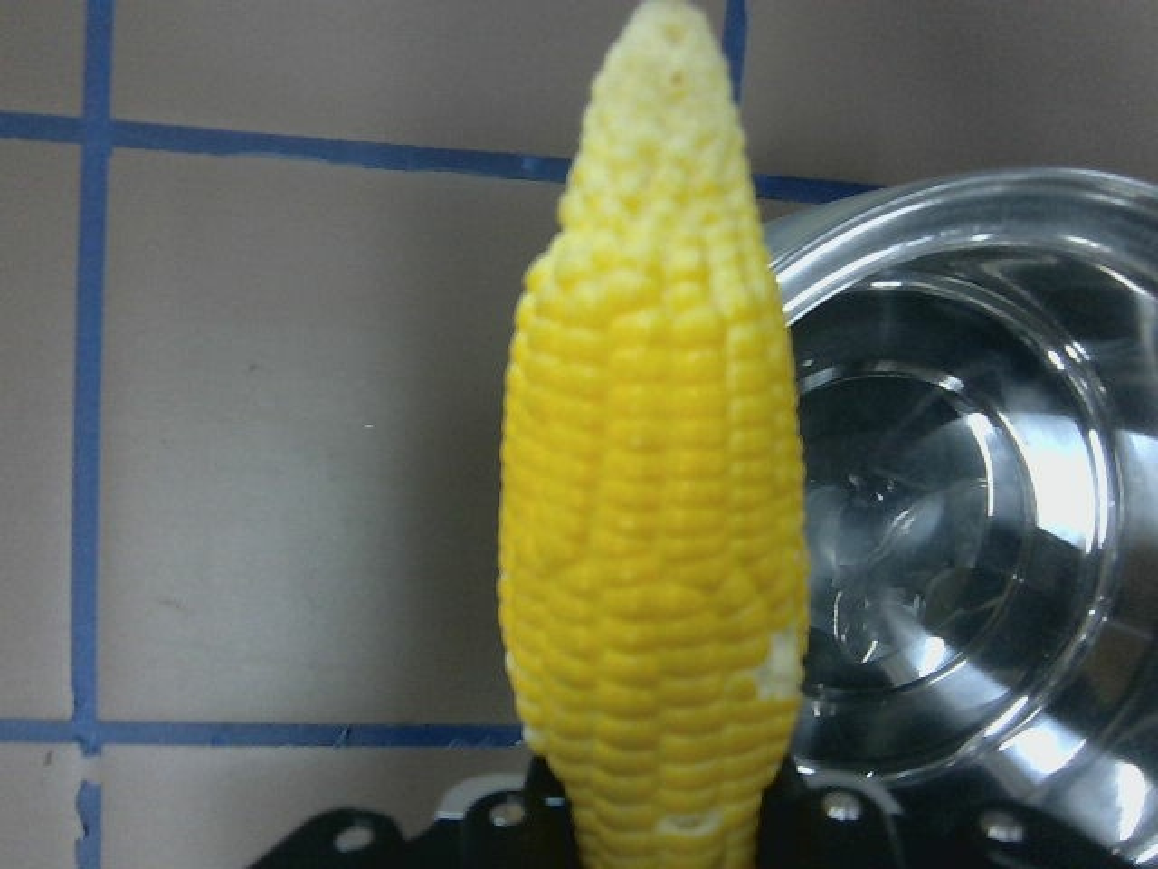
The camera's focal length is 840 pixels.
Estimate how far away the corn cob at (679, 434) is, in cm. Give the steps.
True size: about 3.9 cm
Edges: (503, 434), (797, 434)
Size in pixels = 797 - 503 = 294 px
Depth = focal length * true size / size in pixels = 840 * 3.9 / 294 = 11.1 cm
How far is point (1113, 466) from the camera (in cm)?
31.1
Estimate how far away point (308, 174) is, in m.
0.324
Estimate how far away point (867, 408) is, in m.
0.320
